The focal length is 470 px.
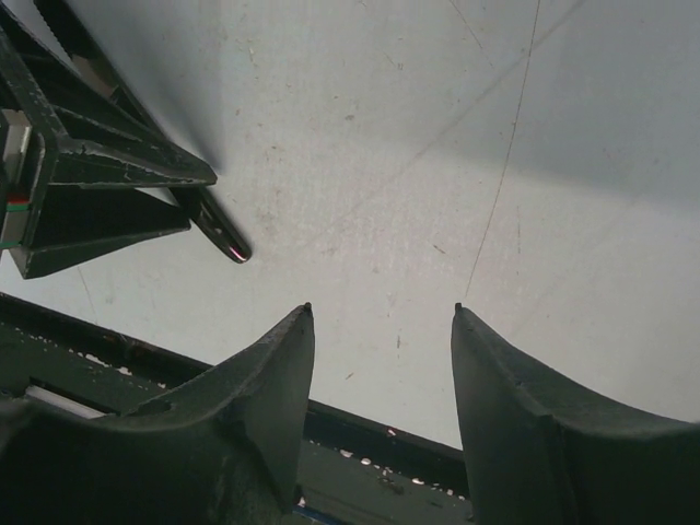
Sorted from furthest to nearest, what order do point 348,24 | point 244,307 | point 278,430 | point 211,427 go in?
point 244,307 → point 348,24 → point 278,430 → point 211,427

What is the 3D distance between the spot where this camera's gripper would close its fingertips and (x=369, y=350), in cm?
11.9

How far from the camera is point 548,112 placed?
19.3cm

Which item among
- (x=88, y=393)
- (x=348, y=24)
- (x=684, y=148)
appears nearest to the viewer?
(x=684, y=148)

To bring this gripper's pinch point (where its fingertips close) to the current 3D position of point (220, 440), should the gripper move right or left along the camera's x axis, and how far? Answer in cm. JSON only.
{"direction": "left", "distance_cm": 2.8}

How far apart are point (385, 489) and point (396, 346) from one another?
3.96 inches

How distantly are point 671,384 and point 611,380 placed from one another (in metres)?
0.026

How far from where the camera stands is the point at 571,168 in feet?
0.646

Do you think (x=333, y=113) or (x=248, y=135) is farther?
(x=248, y=135)

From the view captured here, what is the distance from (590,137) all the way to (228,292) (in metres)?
0.209

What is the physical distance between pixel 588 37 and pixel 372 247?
0.133 meters

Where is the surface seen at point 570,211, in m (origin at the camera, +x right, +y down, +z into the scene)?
(0.098, -0.023, 0.202)

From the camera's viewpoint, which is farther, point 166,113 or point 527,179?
point 166,113

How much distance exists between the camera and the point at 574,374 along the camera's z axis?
0.741 feet

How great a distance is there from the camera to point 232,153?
0.832 ft

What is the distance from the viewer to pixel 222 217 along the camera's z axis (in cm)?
26.6

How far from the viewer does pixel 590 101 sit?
7.32 inches

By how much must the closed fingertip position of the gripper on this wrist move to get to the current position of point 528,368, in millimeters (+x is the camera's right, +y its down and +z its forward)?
(26, 4, -56)

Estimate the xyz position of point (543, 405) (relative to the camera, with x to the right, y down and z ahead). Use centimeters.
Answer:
(3.1, 2.3, 7.4)

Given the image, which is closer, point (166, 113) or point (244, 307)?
point (166, 113)

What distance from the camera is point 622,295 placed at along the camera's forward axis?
8.10 inches

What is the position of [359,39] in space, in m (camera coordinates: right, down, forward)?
(0.004, -0.100, 0.212)

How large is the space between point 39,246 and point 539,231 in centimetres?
22.3

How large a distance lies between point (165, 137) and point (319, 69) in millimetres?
99

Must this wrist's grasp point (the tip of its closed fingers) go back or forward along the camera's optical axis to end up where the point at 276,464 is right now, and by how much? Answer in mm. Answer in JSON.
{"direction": "back", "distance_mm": 50}

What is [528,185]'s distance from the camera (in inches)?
8.07

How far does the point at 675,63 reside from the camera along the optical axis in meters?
0.171
